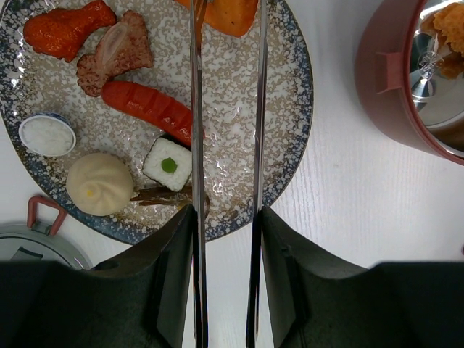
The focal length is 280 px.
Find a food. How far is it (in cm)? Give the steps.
Pixel: (98, 181)
Edges: (85, 156), (114, 213)
Apparent span = sqrt((114 - 85)^2 + (213 - 156)^2) = 64 px
Real span: about 5.8 cm
Distance from the camera = focal length * real span / apparent span = 280 * 5.8 / 64 = 25.4 cm
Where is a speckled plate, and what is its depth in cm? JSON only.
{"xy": [38, 83], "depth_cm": 25.4}
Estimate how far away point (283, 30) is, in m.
0.231
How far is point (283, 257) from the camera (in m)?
0.087
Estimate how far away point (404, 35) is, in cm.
16.3
